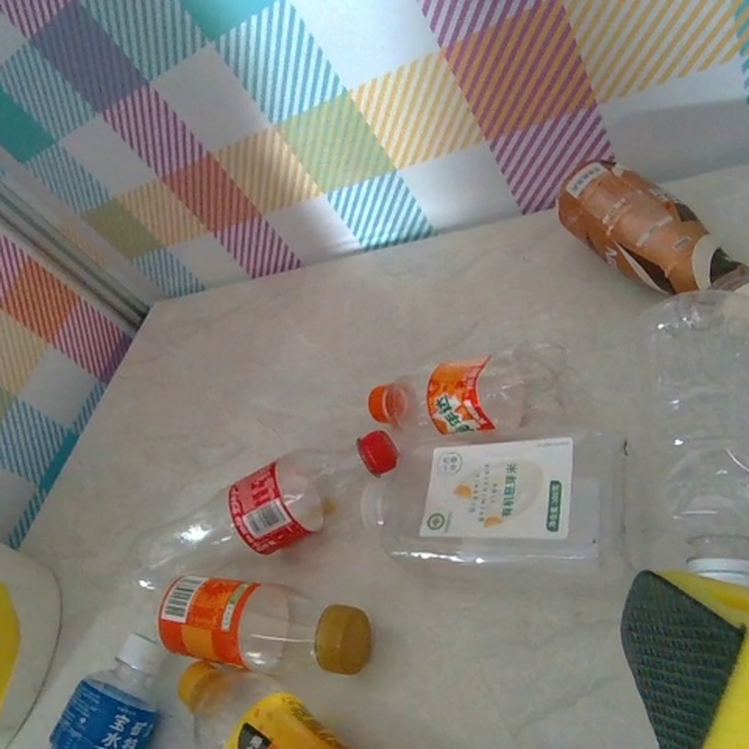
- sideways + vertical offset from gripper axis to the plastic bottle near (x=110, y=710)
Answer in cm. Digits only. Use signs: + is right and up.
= [-14.3, -32.8]
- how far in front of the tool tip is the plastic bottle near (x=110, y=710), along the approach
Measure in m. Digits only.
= 0.212
